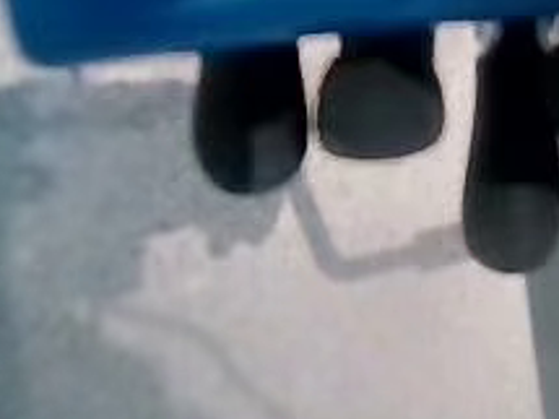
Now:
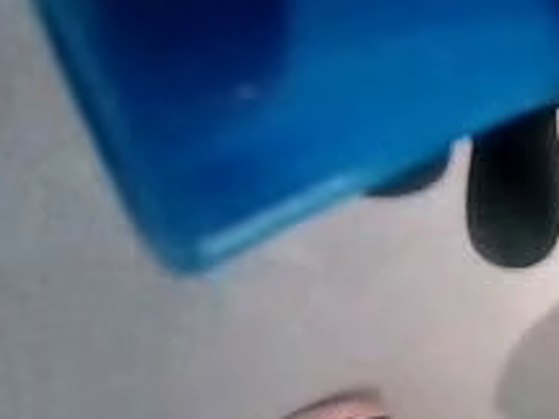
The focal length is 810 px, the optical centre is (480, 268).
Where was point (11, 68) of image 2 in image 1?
out of view
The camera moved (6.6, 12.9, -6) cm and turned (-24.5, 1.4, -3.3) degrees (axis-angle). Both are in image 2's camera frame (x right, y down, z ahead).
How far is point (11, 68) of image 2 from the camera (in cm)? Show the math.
Same point in image 1: out of view, so can't triangulate
Depth: about 46.9 cm
